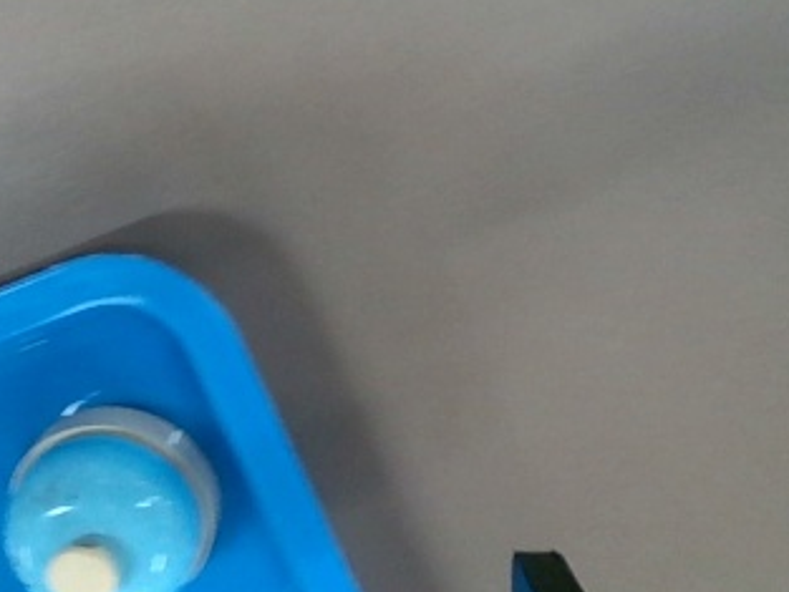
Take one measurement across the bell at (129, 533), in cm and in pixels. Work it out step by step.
Physical size ≈ 6.2 cm
Edge pixels: (37, 441), (183, 587)
Size in the image = √((183 - 37)² + (587 - 441)²) = 206 px
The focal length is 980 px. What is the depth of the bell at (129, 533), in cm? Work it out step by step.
Depth = focal length · physical size / size in the image = 980 · 6.2 / 206 = 29.5 cm
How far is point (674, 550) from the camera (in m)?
0.300
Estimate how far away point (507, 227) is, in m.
0.280
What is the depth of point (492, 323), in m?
0.288
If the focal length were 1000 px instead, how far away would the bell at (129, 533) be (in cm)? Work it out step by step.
Depth = focal length · physical size / size in the image = 1000 · 6.2 / 206 = 30.1 cm
